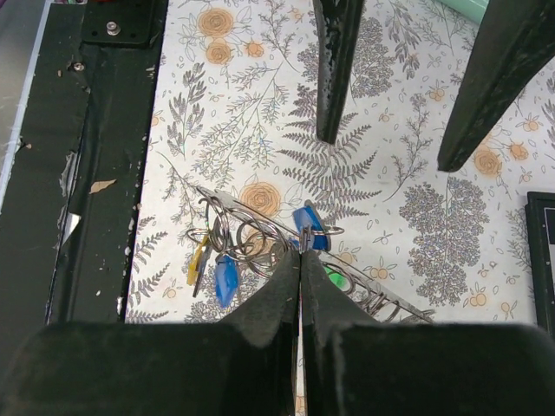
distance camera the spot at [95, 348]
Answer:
roughly 3.3 centimetres
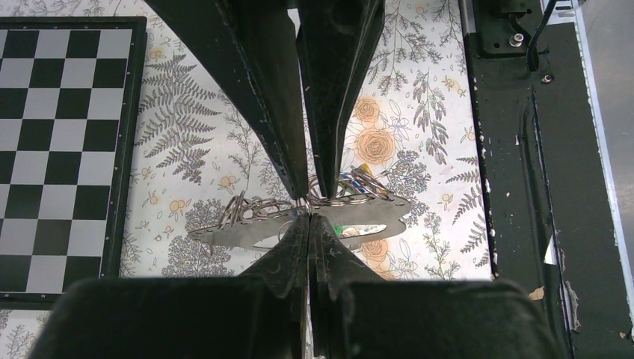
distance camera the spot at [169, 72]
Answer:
roughly 36.9 centimetres
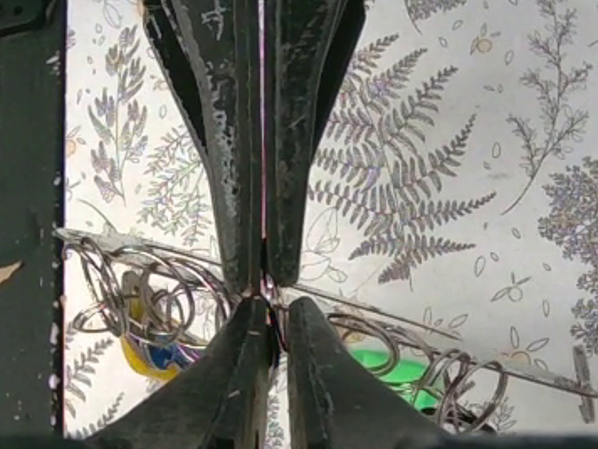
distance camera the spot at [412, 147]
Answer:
roughly 37.6 centimetres
